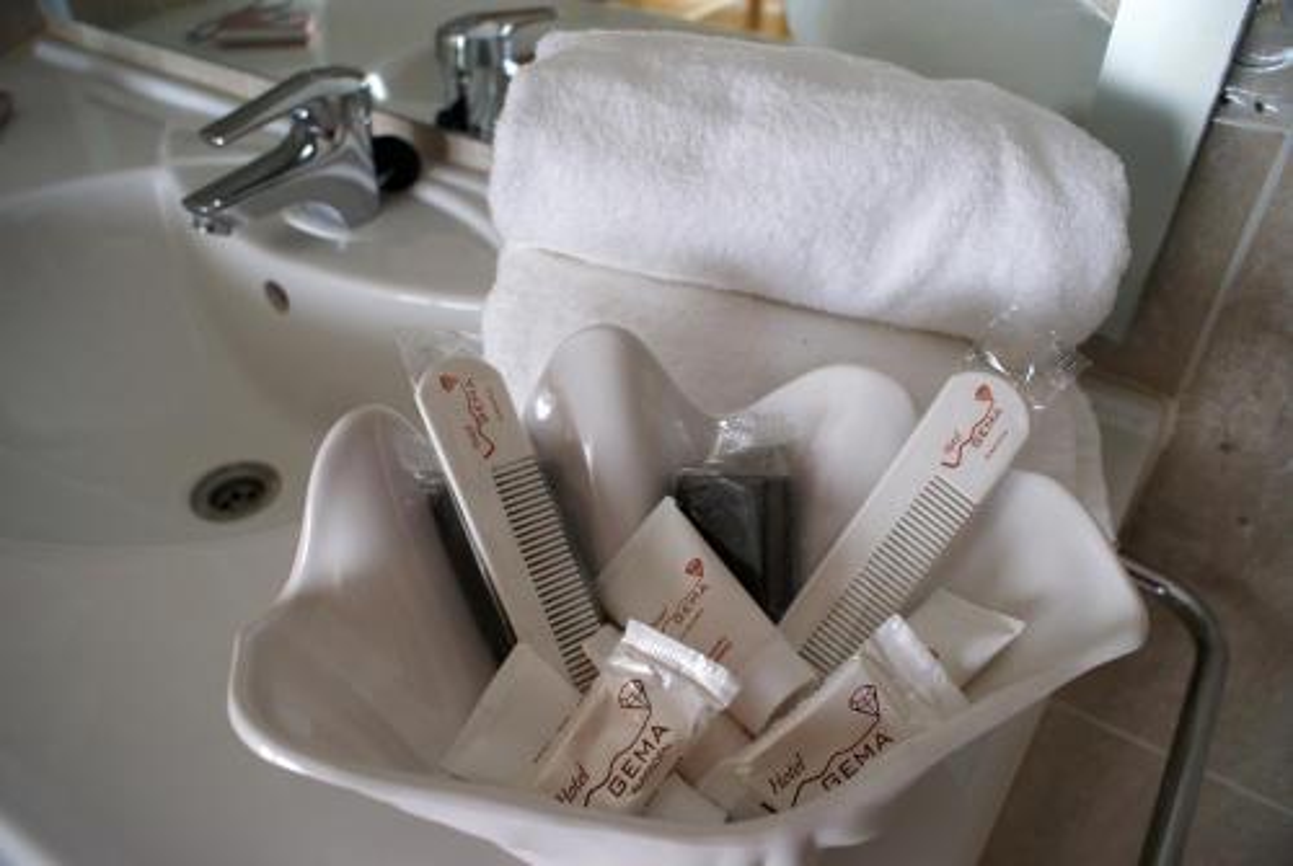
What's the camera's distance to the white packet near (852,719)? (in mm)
Close to 359 millimetres.
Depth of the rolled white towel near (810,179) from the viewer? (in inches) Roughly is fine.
It's 19 inches away.
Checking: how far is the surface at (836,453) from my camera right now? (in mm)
Maybe 432 millimetres.
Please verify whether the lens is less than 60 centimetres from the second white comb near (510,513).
yes
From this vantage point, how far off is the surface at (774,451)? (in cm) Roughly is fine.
The surface at (774,451) sits about 44 centimetres away.
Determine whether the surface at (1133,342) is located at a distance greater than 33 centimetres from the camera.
yes
